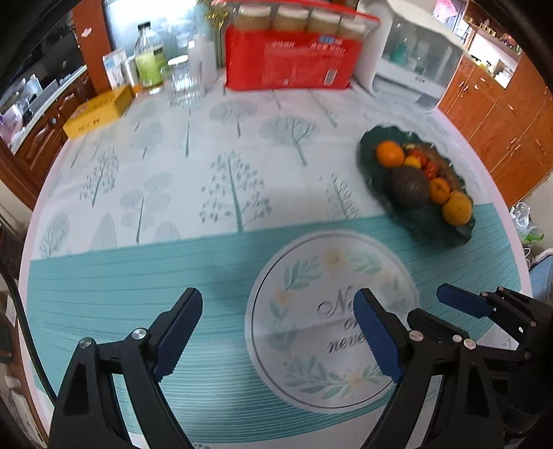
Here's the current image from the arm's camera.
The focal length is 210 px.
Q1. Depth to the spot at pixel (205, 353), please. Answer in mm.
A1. About 174 millimetres.

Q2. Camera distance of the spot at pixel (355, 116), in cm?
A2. Roughly 35.6 centimetres from the viewpoint.

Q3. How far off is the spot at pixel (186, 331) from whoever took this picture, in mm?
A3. I'd estimate 89 millimetres.

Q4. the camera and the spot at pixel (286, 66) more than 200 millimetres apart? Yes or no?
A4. Yes

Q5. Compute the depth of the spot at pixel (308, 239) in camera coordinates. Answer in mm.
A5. It's about 234 millimetres away.

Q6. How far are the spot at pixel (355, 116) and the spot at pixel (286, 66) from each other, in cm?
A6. Just about 17.1 centimetres.

